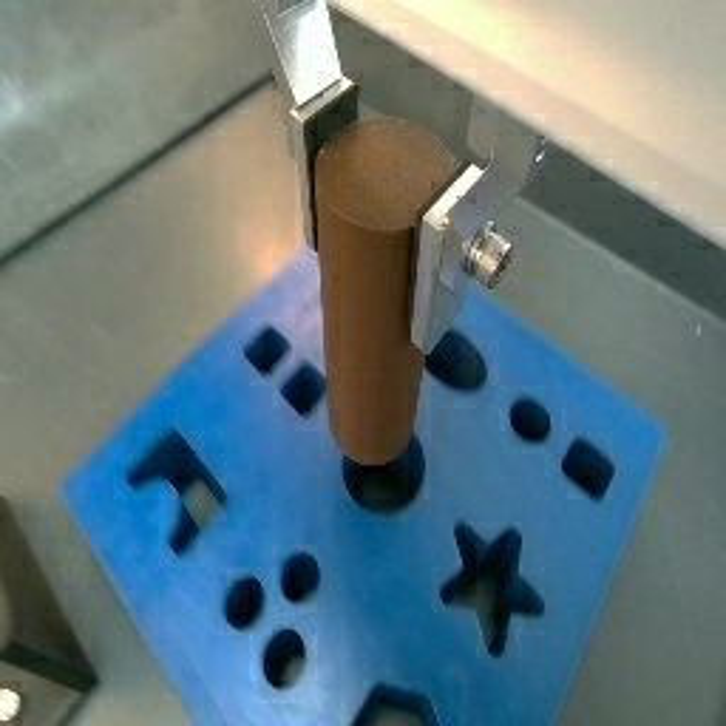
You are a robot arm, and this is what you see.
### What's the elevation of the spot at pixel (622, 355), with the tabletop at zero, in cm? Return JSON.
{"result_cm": 0.0}

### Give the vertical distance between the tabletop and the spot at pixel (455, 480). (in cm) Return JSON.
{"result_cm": 5.0}

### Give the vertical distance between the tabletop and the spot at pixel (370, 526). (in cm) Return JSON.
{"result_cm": 5.0}

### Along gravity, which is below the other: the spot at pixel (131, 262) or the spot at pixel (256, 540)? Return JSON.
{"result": "spot at pixel (131, 262)"}

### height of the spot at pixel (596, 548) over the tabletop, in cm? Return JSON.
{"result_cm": 4.9}

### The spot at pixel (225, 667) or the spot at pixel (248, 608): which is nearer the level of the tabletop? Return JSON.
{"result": "spot at pixel (248, 608)"}

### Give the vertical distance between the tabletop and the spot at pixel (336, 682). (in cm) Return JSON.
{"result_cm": 5.0}

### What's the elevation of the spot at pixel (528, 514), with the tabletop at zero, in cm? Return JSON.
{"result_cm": 4.9}

